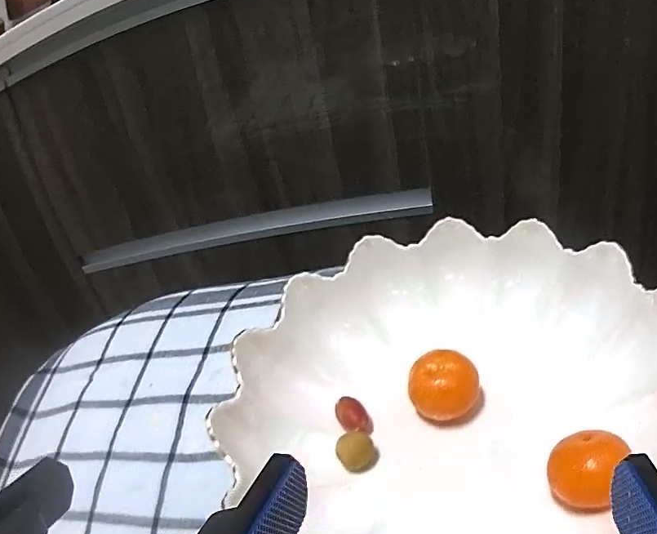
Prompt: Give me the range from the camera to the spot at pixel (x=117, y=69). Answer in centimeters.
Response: 60.8 cm

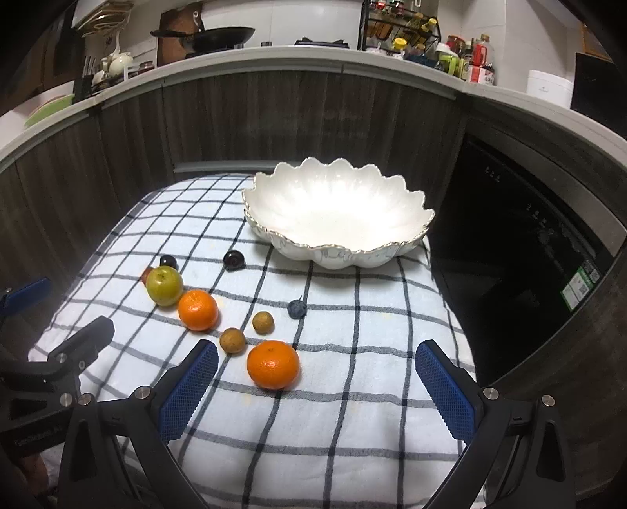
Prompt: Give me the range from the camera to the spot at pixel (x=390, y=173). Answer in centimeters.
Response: 74.2 cm

